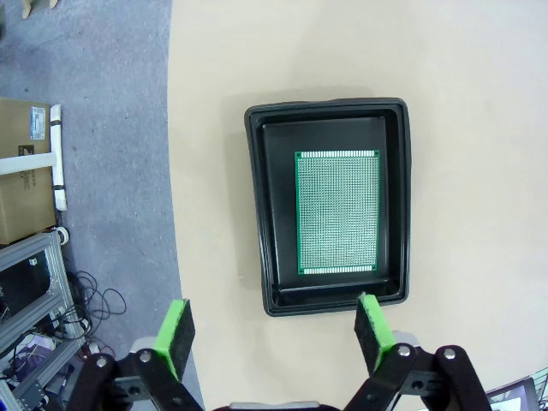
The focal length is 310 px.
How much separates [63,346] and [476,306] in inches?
62.79

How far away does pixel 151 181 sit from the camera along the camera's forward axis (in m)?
1.162

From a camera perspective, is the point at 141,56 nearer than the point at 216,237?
No

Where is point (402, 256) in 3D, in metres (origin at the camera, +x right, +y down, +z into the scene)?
(0.118, 0.043, 0.266)

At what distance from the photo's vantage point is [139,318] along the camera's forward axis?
51.58 inches

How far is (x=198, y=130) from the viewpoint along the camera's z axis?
0.275m

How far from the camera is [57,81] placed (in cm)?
107.8

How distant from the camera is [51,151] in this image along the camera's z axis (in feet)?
3.712

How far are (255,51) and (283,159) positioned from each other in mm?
105

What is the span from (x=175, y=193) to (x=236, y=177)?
6.2 centimetres

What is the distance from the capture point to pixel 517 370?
33.1 centimetres

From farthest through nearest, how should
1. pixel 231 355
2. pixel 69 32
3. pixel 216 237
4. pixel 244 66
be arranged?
pixel 69 32 → pixel 231 355 → pixel 216 237 → pixel 244 66

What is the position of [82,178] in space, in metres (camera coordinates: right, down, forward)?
(-0.843, -0.137, 1.172)

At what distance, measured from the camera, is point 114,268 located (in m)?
1.256

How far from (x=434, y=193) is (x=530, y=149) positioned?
0.147 m

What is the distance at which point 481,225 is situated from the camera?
284 mm

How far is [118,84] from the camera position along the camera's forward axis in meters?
1.079

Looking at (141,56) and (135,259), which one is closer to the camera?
(141,56)

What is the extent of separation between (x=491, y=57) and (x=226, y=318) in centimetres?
40.9

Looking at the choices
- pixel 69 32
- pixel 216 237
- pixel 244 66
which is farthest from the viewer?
pixel 69 32

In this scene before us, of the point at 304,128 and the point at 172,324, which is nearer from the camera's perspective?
the point at 172,324

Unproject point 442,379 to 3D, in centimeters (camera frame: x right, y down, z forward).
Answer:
(5.8, 5.9, 8.4)

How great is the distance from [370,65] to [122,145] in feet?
3.729
